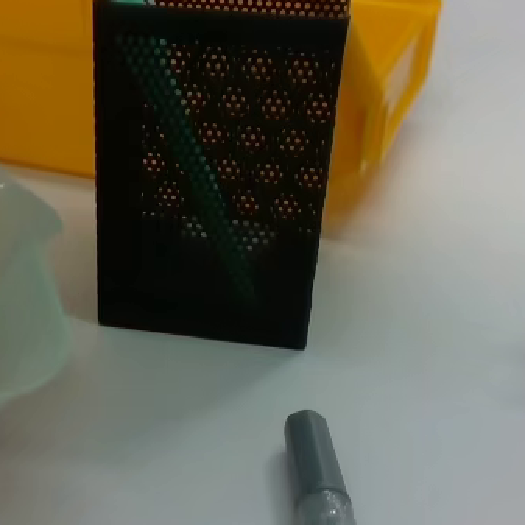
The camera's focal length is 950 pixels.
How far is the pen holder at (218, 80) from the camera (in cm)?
28.7
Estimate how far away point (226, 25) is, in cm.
26.3
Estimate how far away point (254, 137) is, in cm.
28.1
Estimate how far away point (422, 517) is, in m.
0.25
